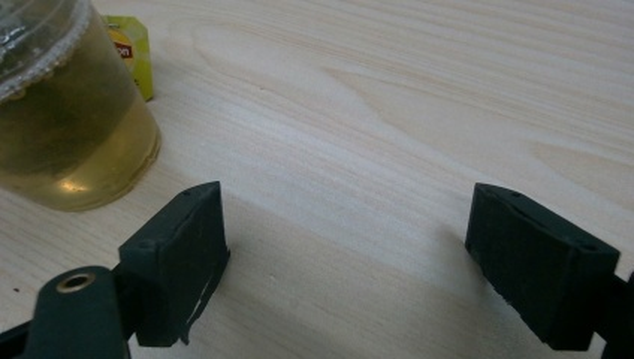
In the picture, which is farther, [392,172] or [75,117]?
[392,172]

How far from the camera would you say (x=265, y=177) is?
11.6 centimetres

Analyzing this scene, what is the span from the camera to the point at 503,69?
14.2cm

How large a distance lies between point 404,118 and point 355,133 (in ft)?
0.070

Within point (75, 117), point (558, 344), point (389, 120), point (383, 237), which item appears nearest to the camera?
point (558, 344)

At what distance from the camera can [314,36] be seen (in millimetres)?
154

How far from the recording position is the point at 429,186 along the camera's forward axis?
11.4cm

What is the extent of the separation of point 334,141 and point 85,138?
0.258ft

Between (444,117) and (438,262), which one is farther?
(444,117)

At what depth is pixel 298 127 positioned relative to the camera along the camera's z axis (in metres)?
0.127

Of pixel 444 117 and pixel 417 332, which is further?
pixel 444 117

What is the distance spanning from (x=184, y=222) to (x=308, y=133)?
6.9 cm

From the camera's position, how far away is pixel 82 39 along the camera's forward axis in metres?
0.079

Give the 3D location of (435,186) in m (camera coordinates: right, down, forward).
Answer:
(0.042, 0.003, 0.114)

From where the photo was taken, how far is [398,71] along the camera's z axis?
0.467ft

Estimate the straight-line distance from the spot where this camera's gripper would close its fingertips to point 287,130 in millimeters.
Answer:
35

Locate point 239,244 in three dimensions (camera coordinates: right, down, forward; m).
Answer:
(-0.024, 0.021, 0.104)

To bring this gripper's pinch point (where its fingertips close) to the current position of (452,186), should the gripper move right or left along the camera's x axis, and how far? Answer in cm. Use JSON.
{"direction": "right", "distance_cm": 3.9}

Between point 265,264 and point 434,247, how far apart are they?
53 mm

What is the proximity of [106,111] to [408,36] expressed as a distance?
0.130m

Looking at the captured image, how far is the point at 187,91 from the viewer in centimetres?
13.7

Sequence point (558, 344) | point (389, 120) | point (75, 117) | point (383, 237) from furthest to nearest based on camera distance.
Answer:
point (389, 120) → point (383, 237) → point (75, 117) → point (558, 344)

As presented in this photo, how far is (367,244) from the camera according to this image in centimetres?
10.3

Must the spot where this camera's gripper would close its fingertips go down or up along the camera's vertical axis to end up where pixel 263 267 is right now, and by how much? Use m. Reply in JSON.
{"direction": "down", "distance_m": 0.021}

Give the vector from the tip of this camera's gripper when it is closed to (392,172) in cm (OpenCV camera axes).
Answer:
(1.8, -0.9, 0.4)

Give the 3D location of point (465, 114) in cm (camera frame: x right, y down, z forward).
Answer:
(6.0, -2.6, 13.0)

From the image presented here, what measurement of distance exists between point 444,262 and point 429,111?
6.1cm
